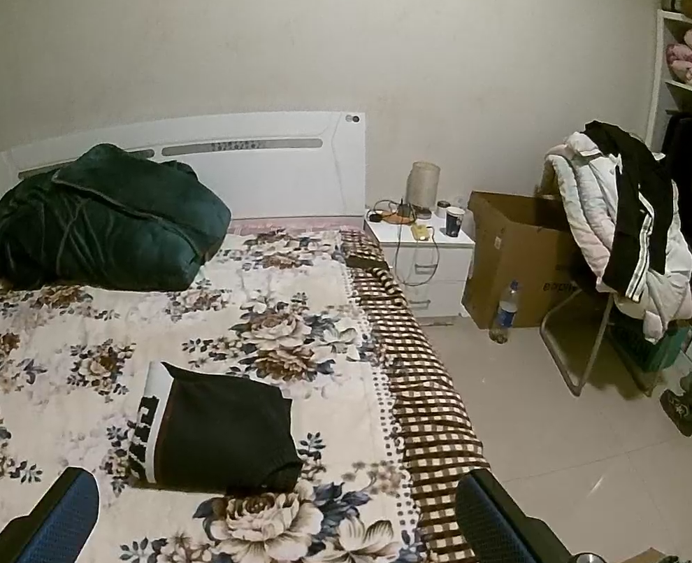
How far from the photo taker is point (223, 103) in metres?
1.752

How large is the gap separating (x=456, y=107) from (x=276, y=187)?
0.965 meters

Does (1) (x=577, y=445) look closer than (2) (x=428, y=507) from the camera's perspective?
No

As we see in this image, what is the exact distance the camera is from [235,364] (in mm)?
1015

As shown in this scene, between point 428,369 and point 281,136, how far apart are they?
1.249 meters

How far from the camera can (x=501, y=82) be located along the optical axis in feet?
6.345

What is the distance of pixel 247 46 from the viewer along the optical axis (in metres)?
1.666

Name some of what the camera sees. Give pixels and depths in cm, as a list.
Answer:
- cardboard box (514, 259): 192.1 cm
- white nightstand (422, 261): 187.5 cm
- bottle (502, 309): 199.7 cm

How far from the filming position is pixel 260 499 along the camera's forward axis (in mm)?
688

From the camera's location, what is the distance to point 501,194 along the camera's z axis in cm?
221.8

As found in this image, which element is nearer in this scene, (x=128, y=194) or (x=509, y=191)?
(x=128, y=194)

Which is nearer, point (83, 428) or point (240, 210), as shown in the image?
point (83, 428)

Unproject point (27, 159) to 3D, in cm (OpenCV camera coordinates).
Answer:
(-146.5, -65.5, 159.5)

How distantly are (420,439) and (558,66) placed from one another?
6.983ft

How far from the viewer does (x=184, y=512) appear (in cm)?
64.3

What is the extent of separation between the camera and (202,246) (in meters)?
1.458

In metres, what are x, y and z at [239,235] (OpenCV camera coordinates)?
(-0.428, -0.194, 1.724)

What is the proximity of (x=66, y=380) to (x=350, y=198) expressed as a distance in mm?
1450
